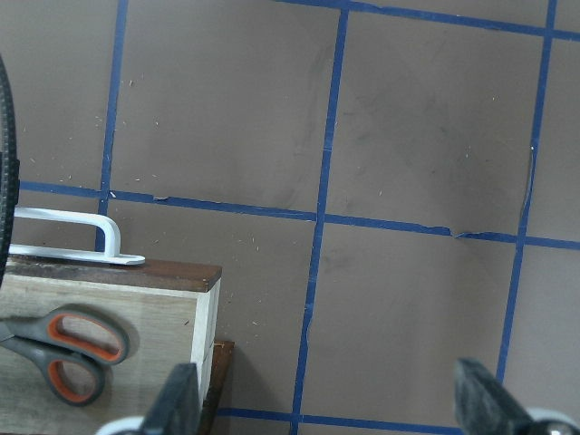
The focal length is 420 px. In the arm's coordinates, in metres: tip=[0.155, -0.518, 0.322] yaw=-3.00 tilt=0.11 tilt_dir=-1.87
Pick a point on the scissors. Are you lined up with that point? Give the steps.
Scissors: pixel (75, 340)
Spot straight below the gripper: (291, 269)
Error right in the picture ≈ -0.185 m
Error up in the picture ≈ -0.039 m
Picture right, in the arm's axes = (cos(yaw), sin(yaw)) = (cos(-3.00), sin(-3.00)) = (-0.990, -0.141)
Picture up, in the arm's axes = (-sin(yaw), cos(yaw)) = (0.141, -0.990)
Move = error right × picture right + error up × picture up = -0.185 × (-0.990, -0.141) + (-0.039) × (0.141, -0.990) = (0.178, 0.065) m
Target = tip + move = (0.155, -0.518) + (0.178, 0.065) = (0.333, -0.453) m
Length of the move = √(0.178² + 0.065²) = 0.189 m
Lined up (within 0.02 m)? 0.189 ≥ 0.02, so no
